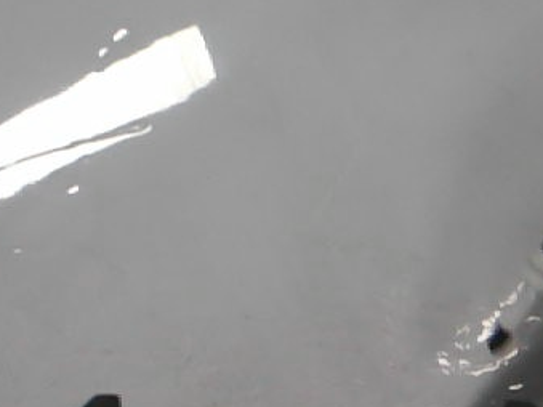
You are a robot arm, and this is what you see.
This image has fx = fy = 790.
Relative to the camera, point (x=130, y=404) sits at a depth of 20.0 cm.
The additional distance from the camera to point (x=279, y=90), beyond point (x=64, y=362), is 5.3 cm.
In the comparison between point (x=313, y=294) and point (x=468, y=37), the closer to the camera is point (x=313, y=294).
The camera is separated from point (x=10, y=186) by 21.6 cm.
From where the picture was taken, point (x=297, y=295) is about 22.3 cm away.
The real-world distance between point (x=10, y=186) and point (x=64, y=362) is approximately 5.1 cm.
